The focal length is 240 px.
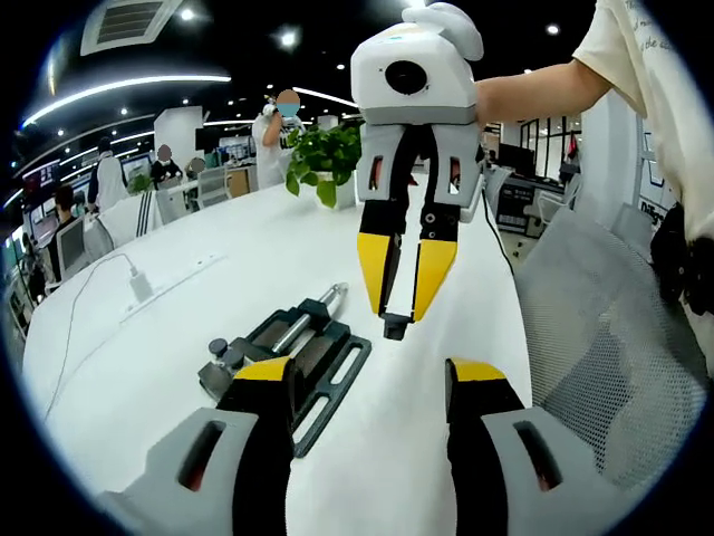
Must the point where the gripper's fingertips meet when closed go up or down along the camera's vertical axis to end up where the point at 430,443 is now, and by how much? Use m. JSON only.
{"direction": "down", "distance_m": 0.091}

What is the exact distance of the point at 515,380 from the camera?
0.613ft

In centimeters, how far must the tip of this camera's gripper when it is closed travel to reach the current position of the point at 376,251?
6.6

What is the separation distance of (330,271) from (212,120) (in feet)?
20.301

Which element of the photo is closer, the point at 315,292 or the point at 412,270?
the point at 315,292

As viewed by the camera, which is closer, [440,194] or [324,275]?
[440,194]

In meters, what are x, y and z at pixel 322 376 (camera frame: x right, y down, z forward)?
(-0.041, 0.112, 0.203)

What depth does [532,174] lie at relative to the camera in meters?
2.252

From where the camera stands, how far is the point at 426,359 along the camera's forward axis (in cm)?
22.9

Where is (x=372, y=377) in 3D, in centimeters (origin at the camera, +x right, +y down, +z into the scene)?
(0.6, 11.6, 21.0)

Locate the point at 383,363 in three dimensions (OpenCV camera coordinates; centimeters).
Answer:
(1.8, 10.7, 22.6)

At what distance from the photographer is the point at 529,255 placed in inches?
14.19

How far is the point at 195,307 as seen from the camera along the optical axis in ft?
0.962

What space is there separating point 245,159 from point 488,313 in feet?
20.366

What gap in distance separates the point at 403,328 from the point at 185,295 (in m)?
0.388

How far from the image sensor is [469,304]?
310mm

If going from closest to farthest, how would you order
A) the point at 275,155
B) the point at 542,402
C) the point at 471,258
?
the point at 542,402 < the point at 471,258 < the point at 275,155

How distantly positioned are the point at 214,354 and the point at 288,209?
69.7 cm

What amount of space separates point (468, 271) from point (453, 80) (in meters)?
0.346

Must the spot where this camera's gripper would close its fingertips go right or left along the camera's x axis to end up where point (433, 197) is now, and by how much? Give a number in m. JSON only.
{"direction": "right", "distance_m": 0.036}

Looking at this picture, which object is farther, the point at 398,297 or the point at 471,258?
the point at 471,258

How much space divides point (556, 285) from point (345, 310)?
30.2cm

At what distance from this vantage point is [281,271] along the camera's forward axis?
1.307ft

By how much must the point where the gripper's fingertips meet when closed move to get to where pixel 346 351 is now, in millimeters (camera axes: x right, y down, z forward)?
(-24, 38, 120)

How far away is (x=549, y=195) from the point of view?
64.86 inches

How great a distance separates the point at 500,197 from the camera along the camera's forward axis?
2.258 metres

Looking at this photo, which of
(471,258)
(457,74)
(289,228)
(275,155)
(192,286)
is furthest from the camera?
(275,155)
